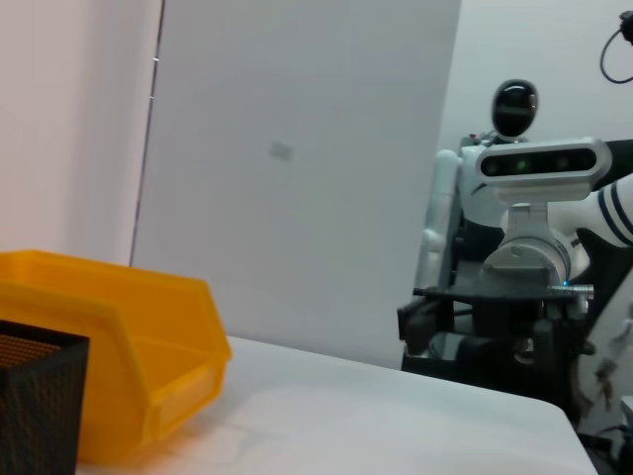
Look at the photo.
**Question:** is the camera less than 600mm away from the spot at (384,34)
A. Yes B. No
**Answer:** B

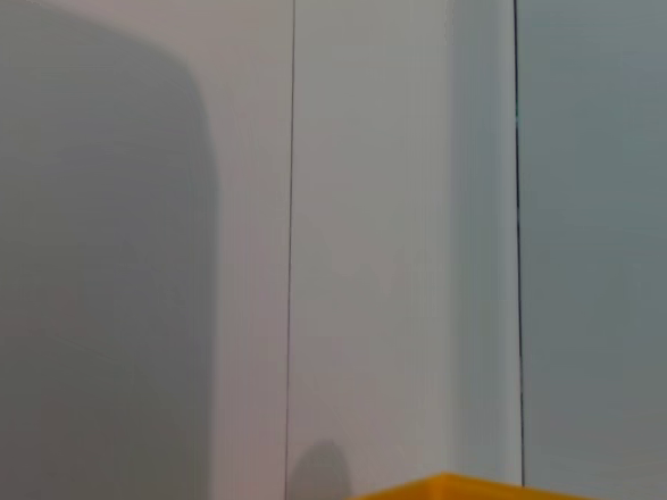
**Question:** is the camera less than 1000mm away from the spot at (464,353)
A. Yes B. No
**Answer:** A

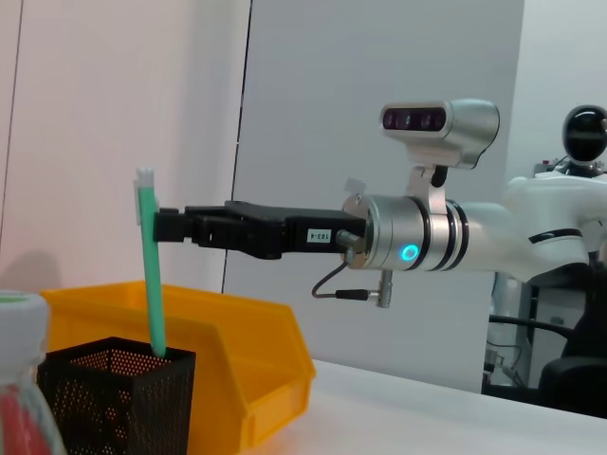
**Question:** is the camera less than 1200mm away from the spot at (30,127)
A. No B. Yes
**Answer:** B

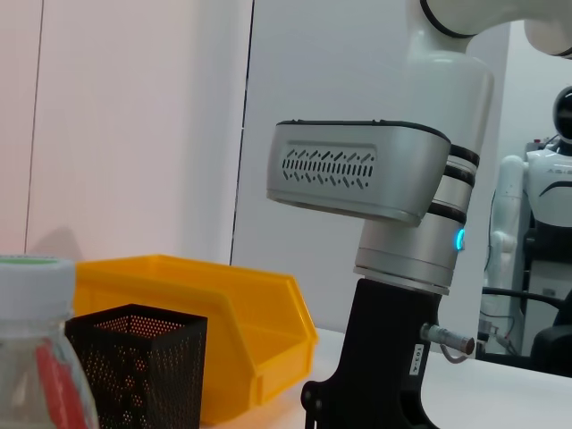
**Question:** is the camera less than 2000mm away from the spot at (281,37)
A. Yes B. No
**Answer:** A

